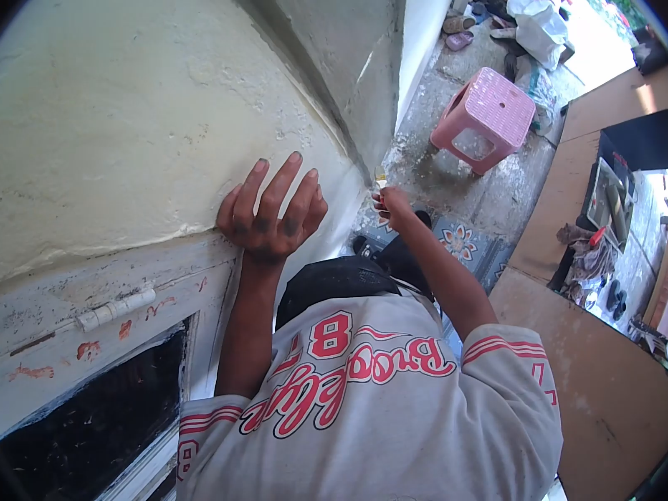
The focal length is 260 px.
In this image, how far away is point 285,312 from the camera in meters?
0.426

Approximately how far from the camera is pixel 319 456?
161mm

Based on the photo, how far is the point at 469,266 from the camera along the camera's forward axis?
1268 mm

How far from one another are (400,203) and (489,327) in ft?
1.023

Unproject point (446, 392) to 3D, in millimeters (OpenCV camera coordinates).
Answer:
(113, 141, 210)

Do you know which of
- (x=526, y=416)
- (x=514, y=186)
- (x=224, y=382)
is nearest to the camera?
(x=526, y=416)

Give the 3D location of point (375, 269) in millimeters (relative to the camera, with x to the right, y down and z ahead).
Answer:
(72, 33, 445)

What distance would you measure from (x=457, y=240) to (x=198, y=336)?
128.7cm

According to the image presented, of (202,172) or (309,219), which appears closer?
(202,172)

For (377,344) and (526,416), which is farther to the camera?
(377,344)

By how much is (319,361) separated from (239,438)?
13.6cm

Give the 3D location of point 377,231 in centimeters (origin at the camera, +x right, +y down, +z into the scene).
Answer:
(23.1, -10.2, 136.1)

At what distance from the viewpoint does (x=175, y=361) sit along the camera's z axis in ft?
0.959

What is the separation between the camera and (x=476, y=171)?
1.159 meters

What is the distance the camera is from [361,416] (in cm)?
19.8

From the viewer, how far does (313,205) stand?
0.268 meters

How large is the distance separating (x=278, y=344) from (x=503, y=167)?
1429mm

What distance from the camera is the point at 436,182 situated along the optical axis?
1245mm

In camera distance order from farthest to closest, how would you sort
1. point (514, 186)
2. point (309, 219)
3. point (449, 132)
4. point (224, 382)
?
1. point (514, 186)
2. point (449, 132)
3. point (224, 382)
4. point (309, 219)

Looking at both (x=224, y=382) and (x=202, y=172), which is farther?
(x=224, y=382)

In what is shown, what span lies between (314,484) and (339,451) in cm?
3.7

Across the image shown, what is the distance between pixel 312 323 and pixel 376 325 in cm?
10.8

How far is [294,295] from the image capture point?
0.430 metres
